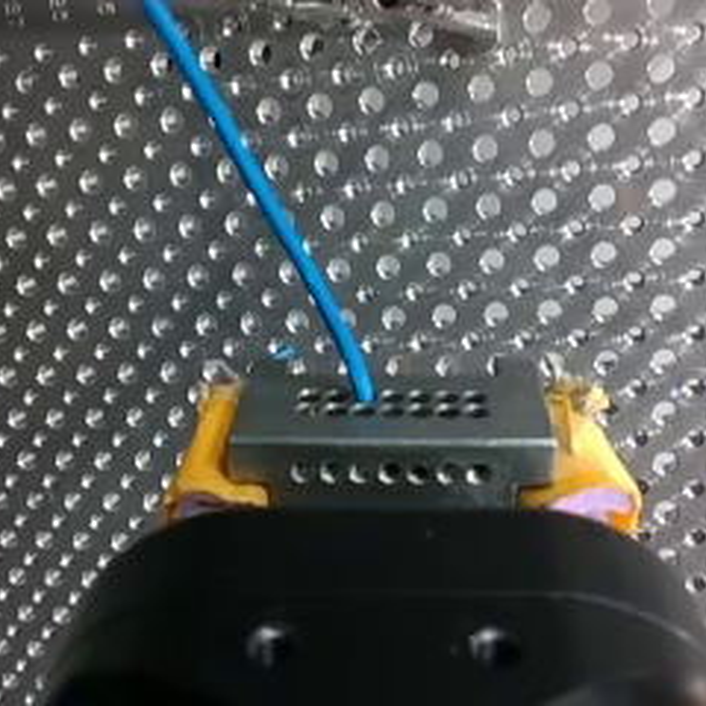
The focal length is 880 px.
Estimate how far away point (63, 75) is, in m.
0.345
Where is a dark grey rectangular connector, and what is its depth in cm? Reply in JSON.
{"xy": [448, 445], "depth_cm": 11.5}
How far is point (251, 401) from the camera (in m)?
0.124
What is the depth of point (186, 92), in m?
0.335
